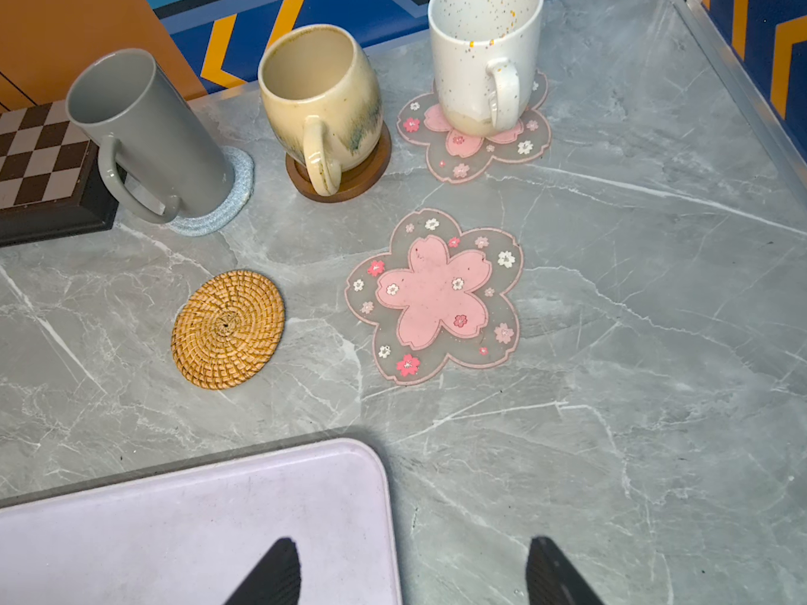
With respect to the picture, does the speckled white cup seen at column 482, row 18 head down or up to reach the rattan coaster seen at column 229, row 322?
down
To bring the pink flower coaster seen at column 431, row 290 over to the speckled white cup seen at column 482, row 18, does the robot need to move it down or up in the image?
up
Should the grey cup seen at column 178, row 164 go down or up in the frame in order to reach the speckled white cup seen at column 482, row 18?
up
Left or right: which way does the pink flower coaster seen at column 431, row 290 travel to reach the rattan coaster seen at column 229, row 322 in this shot?
left
To get the pink flower coaster seen at column 431, row 290 over to the grey cup seen at column 178, row 164, would it have to go right or left in the image?
left
Tell me: which way should the gripper move sideways to line up with the speckled white cup seen at column 482, row 18, left or right?
right
